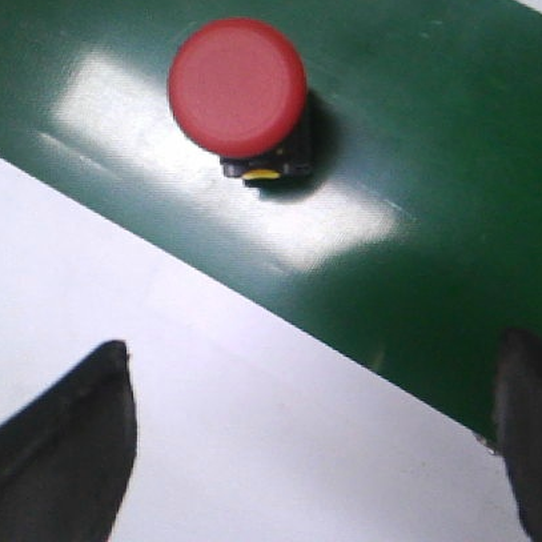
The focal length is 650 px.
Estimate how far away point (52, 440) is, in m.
0.08
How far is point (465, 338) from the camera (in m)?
0.24
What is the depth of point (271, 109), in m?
0.18
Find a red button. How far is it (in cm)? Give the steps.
Location: (239, 89)
Opposite edges: (176, 56), (299, 117)
Apparent size = √((299 − 176)² + (117 − 56)²) = 137 px
Actual size ≈ 3.8 cm
Depth = focal length × actual size / apparent size = 650 × 3.8 / 137 = 18.0 cm
